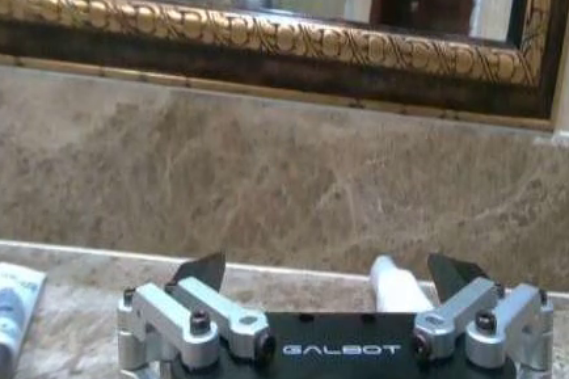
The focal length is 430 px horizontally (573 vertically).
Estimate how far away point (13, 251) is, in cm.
38.1
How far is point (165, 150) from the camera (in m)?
0.385
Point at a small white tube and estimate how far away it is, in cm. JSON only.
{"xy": [399, 294], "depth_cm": 33.2}
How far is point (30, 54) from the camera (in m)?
0.368
